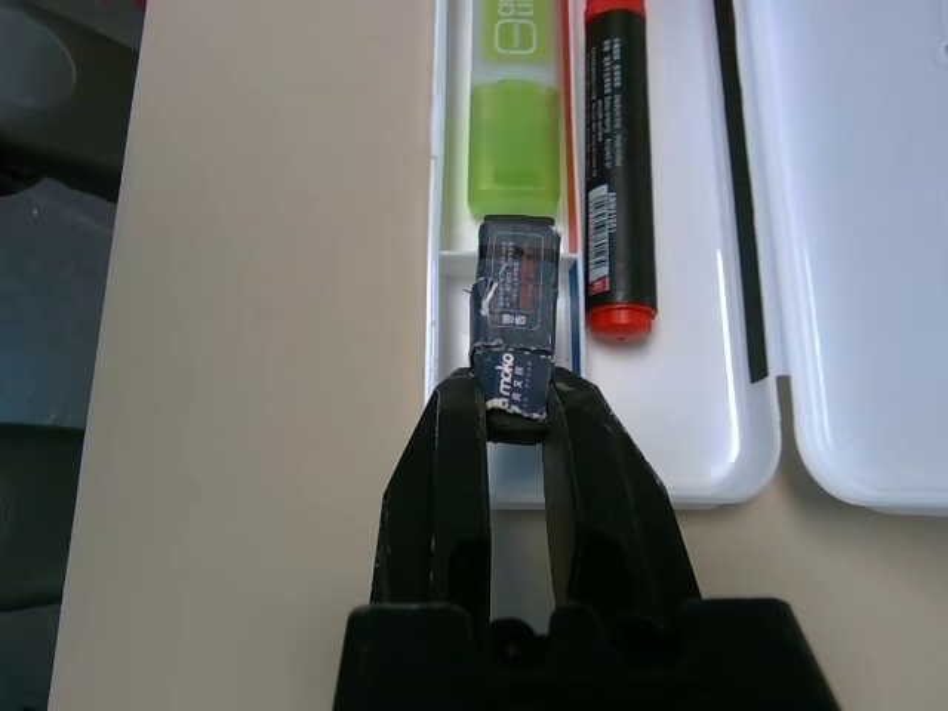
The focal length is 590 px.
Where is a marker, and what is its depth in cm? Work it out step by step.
Pixel: (619, 222)
Opposite edges: (587, 171), (651, 169)
Apparent span = sqrt((651 - 587)**2 + (171 - 169)**2) = 64 px
Real span ~ 1.7 cm
Distance = focal length * real span / apparent span = 590 * 1.7 / 64 = 15.7 cm
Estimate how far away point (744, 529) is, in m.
0.15
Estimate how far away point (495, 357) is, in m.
0.11
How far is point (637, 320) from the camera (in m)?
0.14
